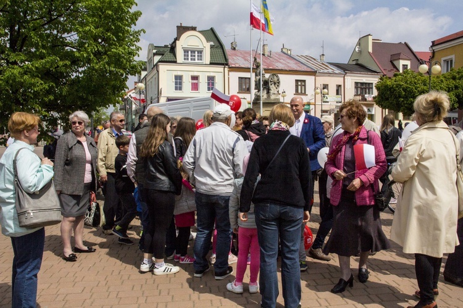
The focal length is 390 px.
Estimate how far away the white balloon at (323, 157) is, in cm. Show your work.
Opposite edges: (326, 146), (322, 168)
True span ≈ 27.1 cm
Span in pixels = √((326 − 322)² + (168 − 146)²) = 22 px
Depth = focal length × true span / span in pixels = 390 × 27.1 / 22 = 480.4 cm
